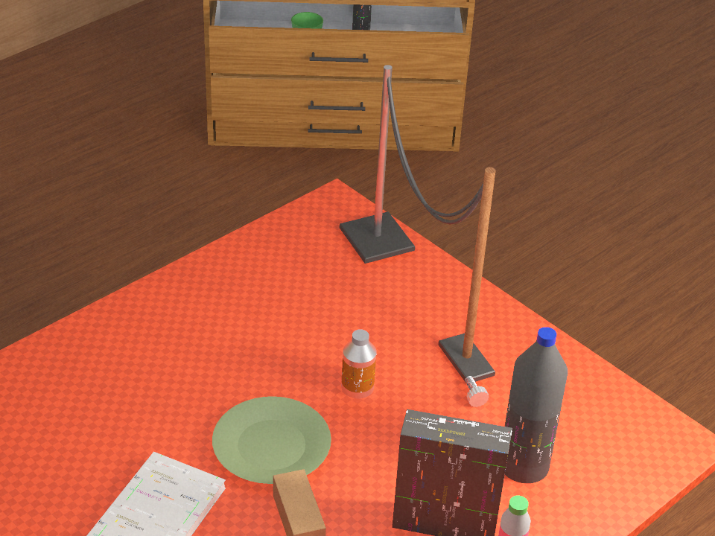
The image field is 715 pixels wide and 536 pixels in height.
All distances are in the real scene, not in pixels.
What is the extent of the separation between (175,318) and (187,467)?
0.402 metres

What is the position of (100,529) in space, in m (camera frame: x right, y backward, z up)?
(-0.416, -2.230, -0.424)

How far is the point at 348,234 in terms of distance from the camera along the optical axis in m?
2.859

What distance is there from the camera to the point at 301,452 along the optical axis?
2.401m

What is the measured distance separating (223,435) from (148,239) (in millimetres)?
1518

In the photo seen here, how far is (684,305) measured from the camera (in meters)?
3.718

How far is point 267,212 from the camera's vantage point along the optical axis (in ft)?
12.981

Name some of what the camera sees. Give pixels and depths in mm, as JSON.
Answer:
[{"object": "box", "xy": [297, 505], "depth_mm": 2248}, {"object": "bolt", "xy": [476, 393], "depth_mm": 2485}]

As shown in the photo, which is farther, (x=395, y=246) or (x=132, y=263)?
(x=132, y=263)

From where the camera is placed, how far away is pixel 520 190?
408.9cm

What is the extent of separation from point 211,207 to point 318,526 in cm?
188.1

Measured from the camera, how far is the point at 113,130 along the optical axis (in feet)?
13.914

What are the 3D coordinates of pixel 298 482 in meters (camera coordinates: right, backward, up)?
(-0.098, -2.286, -0.355)

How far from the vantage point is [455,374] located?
2571mm

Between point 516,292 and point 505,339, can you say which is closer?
point 505,339

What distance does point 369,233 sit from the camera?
9.395ft

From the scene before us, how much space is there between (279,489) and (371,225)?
0.780 m

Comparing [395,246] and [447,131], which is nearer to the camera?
[395,246]
